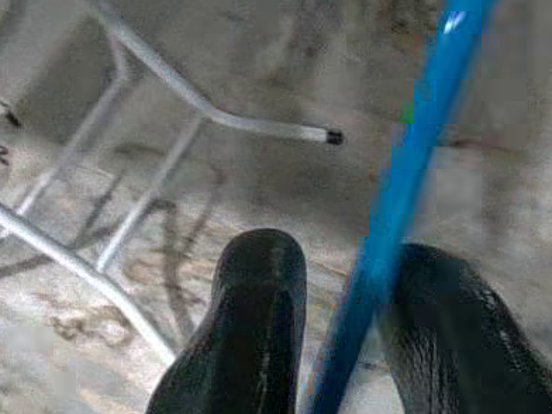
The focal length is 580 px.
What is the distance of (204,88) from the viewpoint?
121.8 cm

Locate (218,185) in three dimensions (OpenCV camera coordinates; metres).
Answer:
(-0.104, -0.038, 1.071)

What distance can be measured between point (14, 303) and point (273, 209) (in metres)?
0.514

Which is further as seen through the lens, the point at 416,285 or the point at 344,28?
the point at 344,28

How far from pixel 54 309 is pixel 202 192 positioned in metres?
0.337

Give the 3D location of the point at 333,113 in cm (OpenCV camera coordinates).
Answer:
(10.8, -17.4, 108.7)

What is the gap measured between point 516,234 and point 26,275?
880 millimetres

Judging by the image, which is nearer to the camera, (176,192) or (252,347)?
(252,347)

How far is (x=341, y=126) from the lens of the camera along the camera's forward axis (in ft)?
3.491

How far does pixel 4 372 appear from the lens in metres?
1.010

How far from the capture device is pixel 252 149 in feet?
3.581

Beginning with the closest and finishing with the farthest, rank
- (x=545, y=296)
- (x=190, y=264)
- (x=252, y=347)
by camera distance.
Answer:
1. (x=252, y=347)
2. (x=545, y=296)
3. (x=190, y=264)

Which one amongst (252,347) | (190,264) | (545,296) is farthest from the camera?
(190,264)

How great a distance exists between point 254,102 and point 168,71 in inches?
10.13

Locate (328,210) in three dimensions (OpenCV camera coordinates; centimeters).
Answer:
(9.0, 0.7, 97.6)

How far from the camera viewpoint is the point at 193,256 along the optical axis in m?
1.008

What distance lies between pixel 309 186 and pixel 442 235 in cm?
24.6

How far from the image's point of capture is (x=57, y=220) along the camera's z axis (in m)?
1.151

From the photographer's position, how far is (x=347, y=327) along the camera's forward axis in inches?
3.37

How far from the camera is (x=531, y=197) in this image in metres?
0.914

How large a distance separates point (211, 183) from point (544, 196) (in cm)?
57.6

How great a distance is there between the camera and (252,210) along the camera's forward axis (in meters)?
1.020
